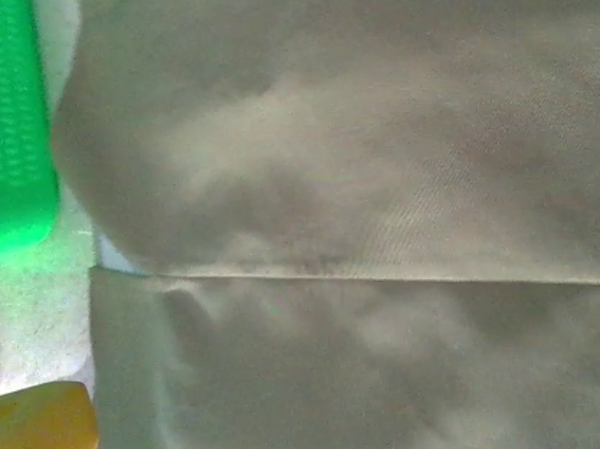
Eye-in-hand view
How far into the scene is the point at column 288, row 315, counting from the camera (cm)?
Approximately 25.8 centimetres.
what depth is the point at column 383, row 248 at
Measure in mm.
Approximately 216 millimetres.
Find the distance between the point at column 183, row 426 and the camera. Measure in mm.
Approximately 330 millimetres.
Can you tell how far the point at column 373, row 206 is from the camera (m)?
Approximately 0.218 metres.
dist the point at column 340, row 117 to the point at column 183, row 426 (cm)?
Approximately 20.4 centimetres.
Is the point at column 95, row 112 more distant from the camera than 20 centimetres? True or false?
True.
